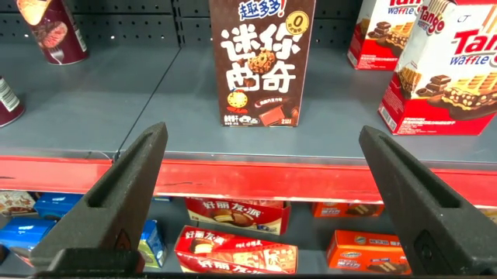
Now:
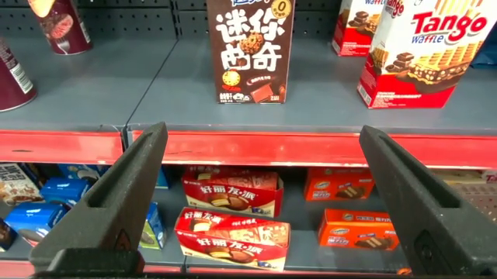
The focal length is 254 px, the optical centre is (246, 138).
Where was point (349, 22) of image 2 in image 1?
[368, 34]
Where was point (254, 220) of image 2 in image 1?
[259, 242]
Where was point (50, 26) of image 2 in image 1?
[43, 35]
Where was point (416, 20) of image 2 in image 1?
[458, 39]
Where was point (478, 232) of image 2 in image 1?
on the gripper
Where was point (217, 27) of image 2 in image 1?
[222, 44]
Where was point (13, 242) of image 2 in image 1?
[5, 260]
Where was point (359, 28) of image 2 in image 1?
[379, 40]
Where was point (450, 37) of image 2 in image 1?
[495, 58]
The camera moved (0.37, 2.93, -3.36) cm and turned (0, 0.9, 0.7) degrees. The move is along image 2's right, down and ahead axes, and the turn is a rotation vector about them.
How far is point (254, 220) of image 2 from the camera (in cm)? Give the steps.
Same point in image 1: (259, 242)
Lens distortion: small
With the camera's turn undone = (259, 242) rotated by (0, -0.9, -0.7) degrees = (256, 242)
Disparity in y = 242 - 220 = 22 px
Pixels from centre = 242 - 138 = 104 px
Depth = (focal length * move down - pixels from centre * move ahead) / disparity = (254 * 2.93 - 104 * (-3.36)) / 22 = (744.22 - (-349.44)) / 22 = 1093.66 / 22 = 49.7 cm
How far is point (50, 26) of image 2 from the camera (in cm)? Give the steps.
Same point in image 1: (43, 35)
Lens distortion: small
With the camera's turn undone = (43, 35) rotated by (0, -0.9, -0.7) degrees = (35, 36)
Disparity in x = 35 - 50 = -15 px
Pixels from centre = 35 - 246 = -211 px
Depth = (focal length * move right - pixels from centre * move ahead) / disparity = (254 * 0.37 - (-211) * (-3.36)) / (-15) = (93.98 - 708.96) / (-15) = -614.98 / (-15) = 41.0 cm
